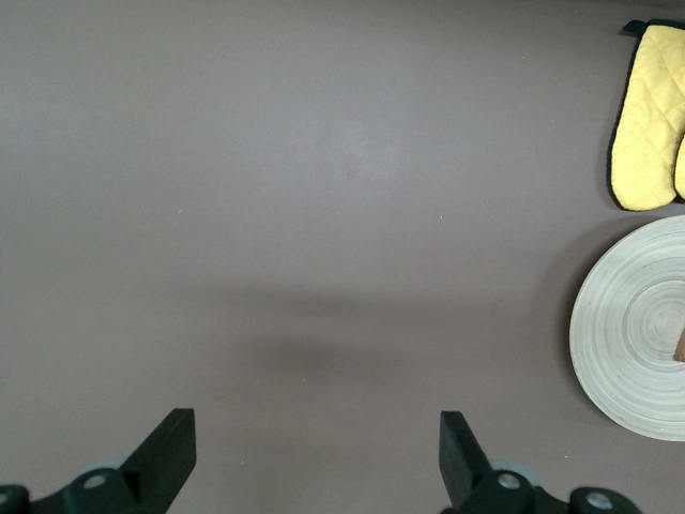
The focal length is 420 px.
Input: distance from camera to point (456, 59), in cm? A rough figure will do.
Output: Somewhere near 52 cm.
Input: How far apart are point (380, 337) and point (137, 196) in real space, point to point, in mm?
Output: Looks like 372 mm.
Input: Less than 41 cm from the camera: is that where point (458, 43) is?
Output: no
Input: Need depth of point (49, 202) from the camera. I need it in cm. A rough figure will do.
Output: Point (49, 202) sits about 54 cm away.
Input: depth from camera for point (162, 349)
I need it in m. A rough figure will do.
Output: That's 0.56 m.
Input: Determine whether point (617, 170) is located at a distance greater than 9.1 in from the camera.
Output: yes
